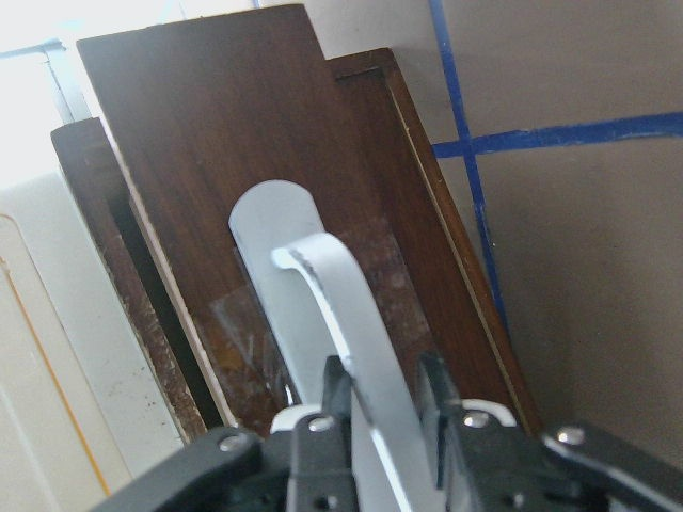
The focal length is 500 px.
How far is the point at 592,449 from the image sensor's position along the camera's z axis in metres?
0.099

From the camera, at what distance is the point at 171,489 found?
89 millimetres

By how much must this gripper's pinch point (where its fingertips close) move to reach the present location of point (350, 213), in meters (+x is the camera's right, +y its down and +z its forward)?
(-0.011, -0.053, 0.020)

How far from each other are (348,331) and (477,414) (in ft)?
0.130

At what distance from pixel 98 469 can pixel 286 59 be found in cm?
20.6

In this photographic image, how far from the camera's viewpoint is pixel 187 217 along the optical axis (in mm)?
154

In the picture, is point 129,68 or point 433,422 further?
point 129,68

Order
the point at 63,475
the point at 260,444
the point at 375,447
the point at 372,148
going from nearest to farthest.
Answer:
the point at 260,444, the point at 375,447, the point at 63,475, the point at 372,148

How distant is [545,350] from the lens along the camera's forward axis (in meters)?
0.310

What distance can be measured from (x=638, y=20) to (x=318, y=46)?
0.407 feet

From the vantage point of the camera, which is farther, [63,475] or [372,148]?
[372,148]

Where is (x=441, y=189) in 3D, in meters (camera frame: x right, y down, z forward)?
(0.059, -0.042, 0.322)

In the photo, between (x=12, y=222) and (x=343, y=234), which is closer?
(x=343, y=234)

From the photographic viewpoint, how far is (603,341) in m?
0.269

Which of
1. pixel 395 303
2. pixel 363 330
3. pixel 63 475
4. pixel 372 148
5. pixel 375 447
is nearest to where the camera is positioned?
pixel 363 330

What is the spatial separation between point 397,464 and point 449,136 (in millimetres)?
217

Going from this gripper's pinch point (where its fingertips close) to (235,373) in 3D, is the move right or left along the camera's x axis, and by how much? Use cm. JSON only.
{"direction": "left", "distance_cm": 4.8}

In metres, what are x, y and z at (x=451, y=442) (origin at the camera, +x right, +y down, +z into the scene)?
(0.022, 0.041, 0.108)

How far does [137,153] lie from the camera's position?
0.495 feet

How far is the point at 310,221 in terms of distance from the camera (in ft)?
0.525

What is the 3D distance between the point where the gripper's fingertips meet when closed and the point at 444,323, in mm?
161

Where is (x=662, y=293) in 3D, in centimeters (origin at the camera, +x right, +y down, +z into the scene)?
(14.3, 1.8, 22.9)

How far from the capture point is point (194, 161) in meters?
0.157

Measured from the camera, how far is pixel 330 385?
12.9 centimetres

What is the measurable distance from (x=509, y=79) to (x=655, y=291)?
0.409ft

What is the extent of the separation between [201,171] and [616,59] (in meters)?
0.172

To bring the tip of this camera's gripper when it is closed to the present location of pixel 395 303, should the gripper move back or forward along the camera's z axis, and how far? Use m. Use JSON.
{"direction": "forward", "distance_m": 0.025}
